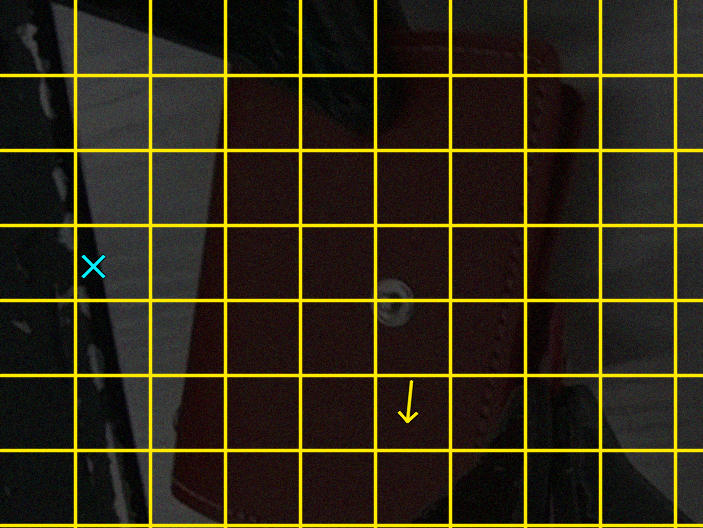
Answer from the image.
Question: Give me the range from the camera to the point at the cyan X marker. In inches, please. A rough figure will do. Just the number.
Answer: 10

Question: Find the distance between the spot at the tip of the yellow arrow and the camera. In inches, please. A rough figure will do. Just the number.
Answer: 7

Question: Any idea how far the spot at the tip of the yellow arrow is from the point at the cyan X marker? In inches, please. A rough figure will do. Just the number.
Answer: 4

